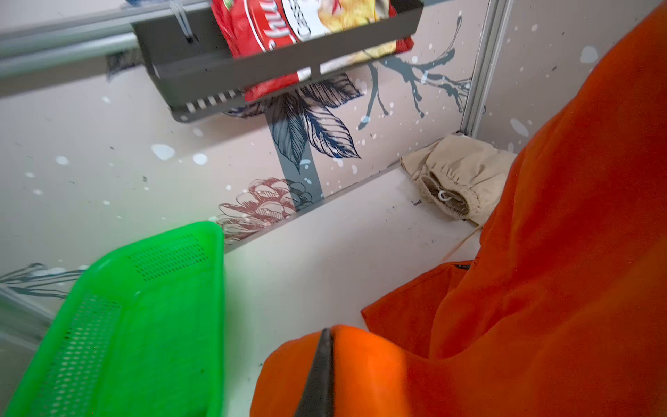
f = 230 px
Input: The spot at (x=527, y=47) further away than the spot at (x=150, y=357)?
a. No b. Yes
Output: b
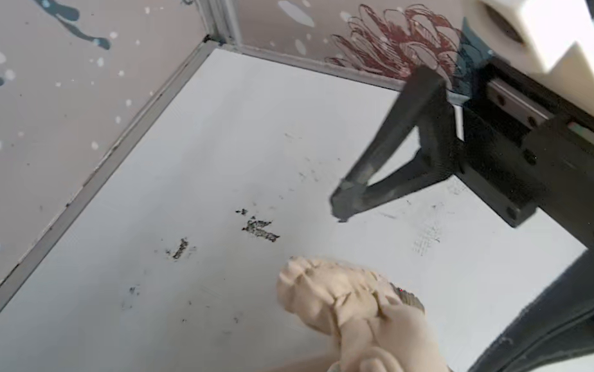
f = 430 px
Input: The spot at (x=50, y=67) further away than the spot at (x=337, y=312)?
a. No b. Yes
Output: b
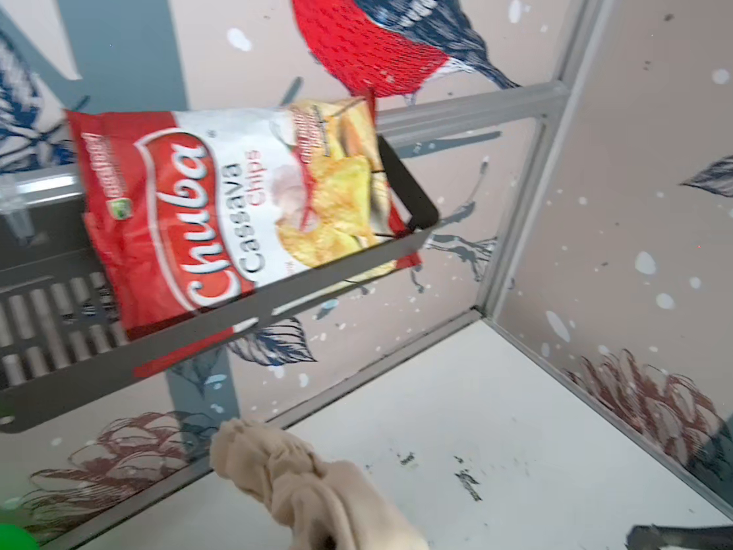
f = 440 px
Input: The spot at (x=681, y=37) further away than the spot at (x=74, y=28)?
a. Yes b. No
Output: a
